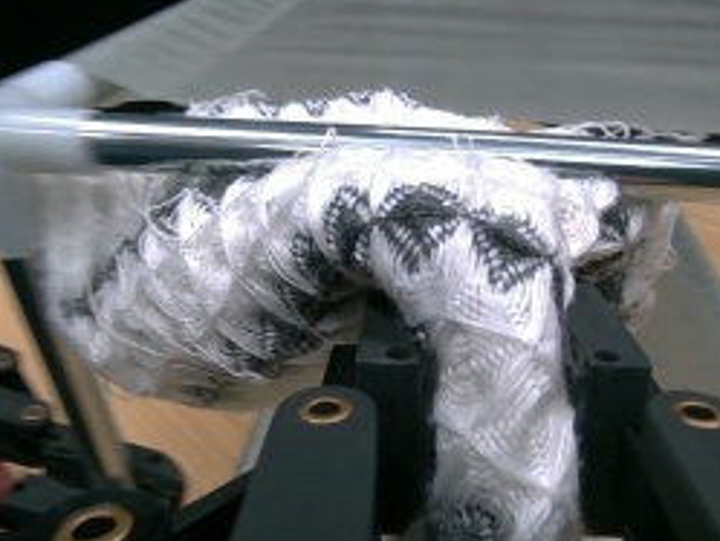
The camera is separated from the spot at pixel column 224, row 221 by 9 centimetres.
Along the camera's viewing axis, the spot at pixel column 524, row 449 is 8 centimetres out.
From where the picture was taken, the spot at pixel column 617, row 400 is about 7 centimetres away.
Measured from the camera, the spot at pixel column 18, row 365 is 20 centimetres away.
